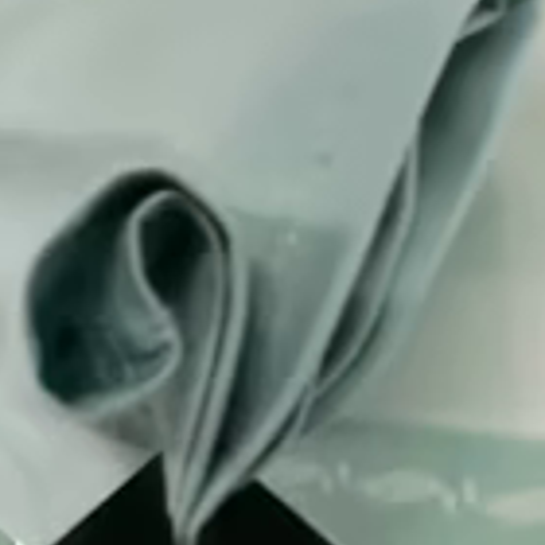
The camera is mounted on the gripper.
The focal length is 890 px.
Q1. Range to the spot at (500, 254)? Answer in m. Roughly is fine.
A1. 0.21 m.

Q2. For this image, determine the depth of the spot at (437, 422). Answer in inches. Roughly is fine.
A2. 9 in.

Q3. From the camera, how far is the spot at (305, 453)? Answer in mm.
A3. 256 mm.

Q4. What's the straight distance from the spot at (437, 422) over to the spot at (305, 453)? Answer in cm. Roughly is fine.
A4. 4 cm.

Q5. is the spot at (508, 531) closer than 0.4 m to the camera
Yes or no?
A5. Yes.

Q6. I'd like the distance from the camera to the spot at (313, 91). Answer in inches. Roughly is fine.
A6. 9 in.

